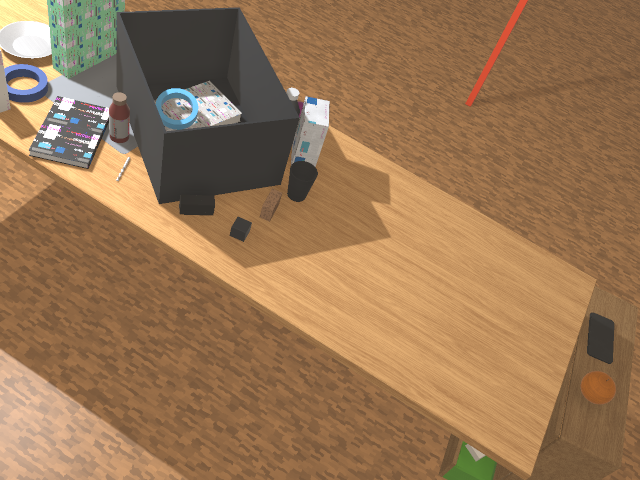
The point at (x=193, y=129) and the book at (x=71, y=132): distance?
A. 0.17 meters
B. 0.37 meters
B
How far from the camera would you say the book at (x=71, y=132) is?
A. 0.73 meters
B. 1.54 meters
B
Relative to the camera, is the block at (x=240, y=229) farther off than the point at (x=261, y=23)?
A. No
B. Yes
A
